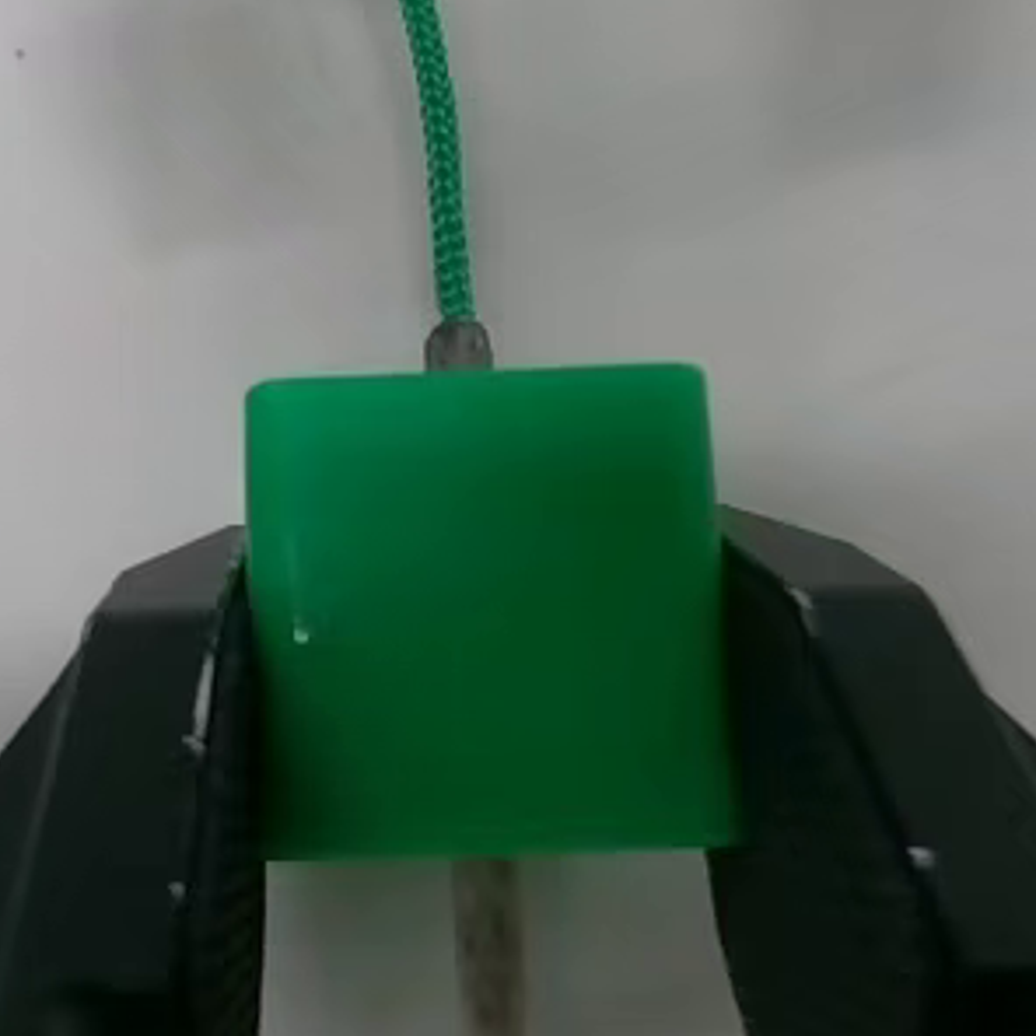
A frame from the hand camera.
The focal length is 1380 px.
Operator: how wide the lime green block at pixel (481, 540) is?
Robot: 27 millimetres
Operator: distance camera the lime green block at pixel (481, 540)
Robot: 81 millimetres
